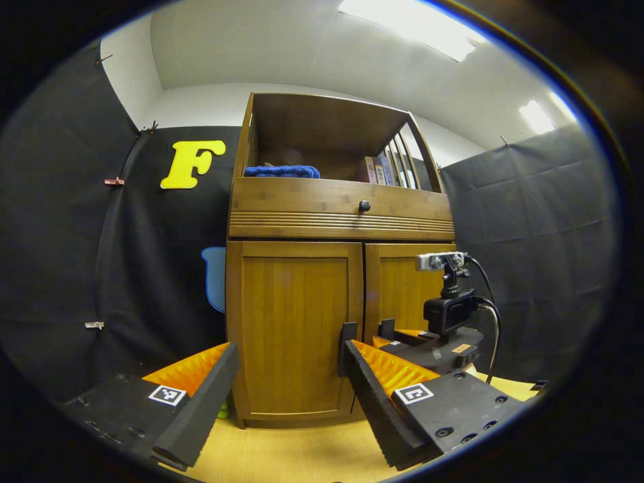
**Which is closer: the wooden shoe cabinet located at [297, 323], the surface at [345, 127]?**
The wooden shoe cabinet located at [297, 323] is closer.

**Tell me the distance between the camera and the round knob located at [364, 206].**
Approximately 18.4 inches.

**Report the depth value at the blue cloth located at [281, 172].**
I'd say 20.5 inches.

